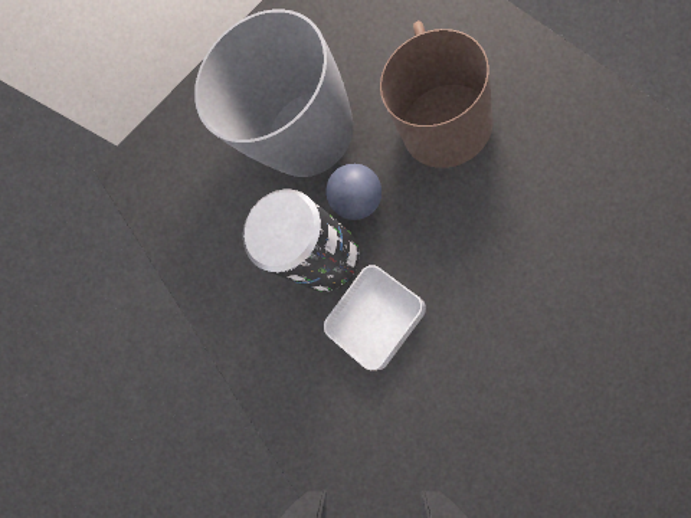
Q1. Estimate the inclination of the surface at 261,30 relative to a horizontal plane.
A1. 87°

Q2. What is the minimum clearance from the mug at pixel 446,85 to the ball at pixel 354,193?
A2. 4 cm

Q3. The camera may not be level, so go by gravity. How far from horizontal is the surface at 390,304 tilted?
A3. 0°

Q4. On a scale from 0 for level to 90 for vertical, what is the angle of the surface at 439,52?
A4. 90°

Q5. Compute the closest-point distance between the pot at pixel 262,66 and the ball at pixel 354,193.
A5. 2 cm

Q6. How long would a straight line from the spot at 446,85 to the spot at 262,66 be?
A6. 20 cm

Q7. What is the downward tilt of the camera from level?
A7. 66°

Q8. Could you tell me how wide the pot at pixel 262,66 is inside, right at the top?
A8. 13 cm

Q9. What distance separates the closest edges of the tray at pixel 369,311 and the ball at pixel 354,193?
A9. 5 cm

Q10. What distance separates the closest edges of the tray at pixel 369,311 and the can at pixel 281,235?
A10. 1 cm

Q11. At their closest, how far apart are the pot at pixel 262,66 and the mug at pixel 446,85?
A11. 4 cm

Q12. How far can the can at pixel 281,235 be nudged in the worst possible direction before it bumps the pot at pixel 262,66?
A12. 5 cm

